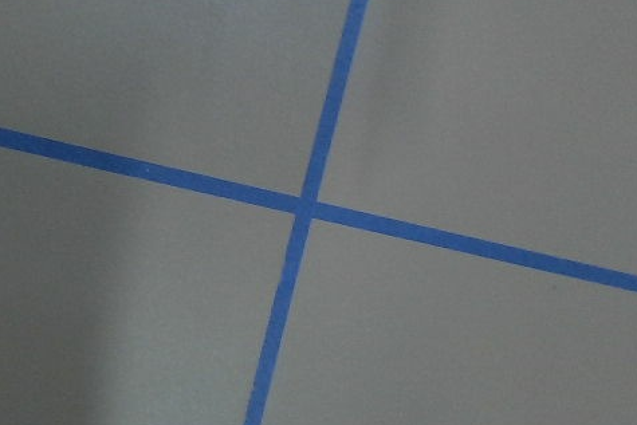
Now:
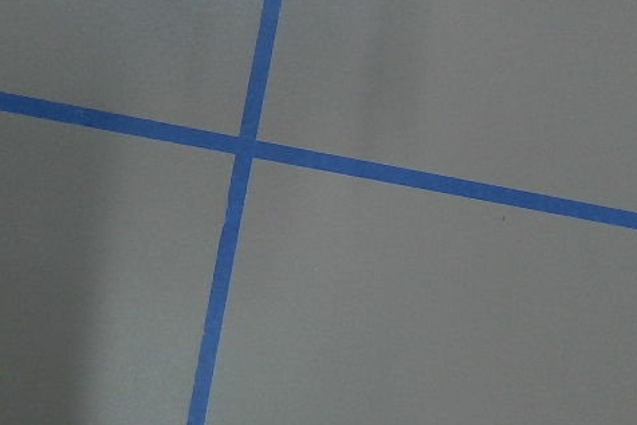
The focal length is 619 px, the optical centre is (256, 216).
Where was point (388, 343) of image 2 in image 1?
[431, 406]
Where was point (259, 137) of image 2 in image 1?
[319, 199]
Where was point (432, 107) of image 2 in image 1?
[489, 178]
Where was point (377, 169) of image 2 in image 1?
[432, 236]
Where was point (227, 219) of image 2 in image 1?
[283, 276]
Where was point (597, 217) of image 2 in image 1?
out of view
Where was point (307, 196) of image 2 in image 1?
[362, 258]
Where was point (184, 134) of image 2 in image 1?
[247, 192]
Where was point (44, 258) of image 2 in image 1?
[104, 305]
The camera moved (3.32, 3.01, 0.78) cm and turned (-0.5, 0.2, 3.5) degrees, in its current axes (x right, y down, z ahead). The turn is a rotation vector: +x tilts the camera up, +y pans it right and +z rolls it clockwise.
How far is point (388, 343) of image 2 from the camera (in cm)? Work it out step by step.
Match in image 1: (431, 406)
Lens distortion: small
Without the rotation = (431, 406) rotated by (0.5, -0.2, -3.5) degrees = (439, 389)
Shift in x = 439 - 388 = 51 px
Pixels from centre = 439 - 256 = 183 px
Depth = (focal length * move right - pixels from centre * move ahead) / shift = (619 * 3.32 - 183 * 0.78) / 51 = (2055.08 - 142.74) / 51 = 1912.34 / 51 = 37.5 cm
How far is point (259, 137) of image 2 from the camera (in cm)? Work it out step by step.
Match in image 1: (319, 199)
Lens distortion: small
Without the rotation = (319, 199) rotated by (0.5, -0.2, -3.5) degrees = (316, 190)
Shift in x = 316 - 259 = 57 px
Pixels from centre = 316 - 256 = 60 px
Depth = (focal length * move right - pixels from centre * move ahead) / shift = (619 * 3.32 - 60 * 0.78) / 57 = (2055.08 - 46.8) / 57 = 2008.28 / 57 = 35.2 cm
